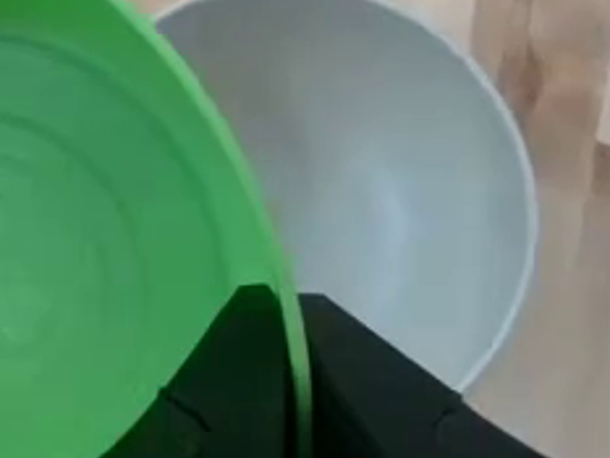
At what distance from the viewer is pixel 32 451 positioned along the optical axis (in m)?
0.145

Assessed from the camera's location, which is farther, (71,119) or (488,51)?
(488,51)

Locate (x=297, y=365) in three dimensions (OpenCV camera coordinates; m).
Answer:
(-0.001, 0.014, 0.088)

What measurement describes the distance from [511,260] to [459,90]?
0.194 feet

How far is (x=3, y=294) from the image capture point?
143 millimetres

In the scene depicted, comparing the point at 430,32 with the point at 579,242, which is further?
the point at 579,242

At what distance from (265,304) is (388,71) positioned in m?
0.216

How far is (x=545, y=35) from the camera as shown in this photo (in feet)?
1.226

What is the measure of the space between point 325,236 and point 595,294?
0.106 meters

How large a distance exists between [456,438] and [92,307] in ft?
0.281

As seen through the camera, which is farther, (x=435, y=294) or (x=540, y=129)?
(x=540, y=129)

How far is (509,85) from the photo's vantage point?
36.4cm

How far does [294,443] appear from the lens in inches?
3.32

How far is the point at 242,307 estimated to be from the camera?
0.330 feet

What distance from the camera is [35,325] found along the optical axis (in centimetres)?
14.3

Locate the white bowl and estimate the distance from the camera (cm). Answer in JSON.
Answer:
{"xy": [409, 197], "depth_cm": 33.8}

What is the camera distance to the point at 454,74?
0.284m

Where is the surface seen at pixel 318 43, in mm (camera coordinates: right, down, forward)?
(4, -67, 303)
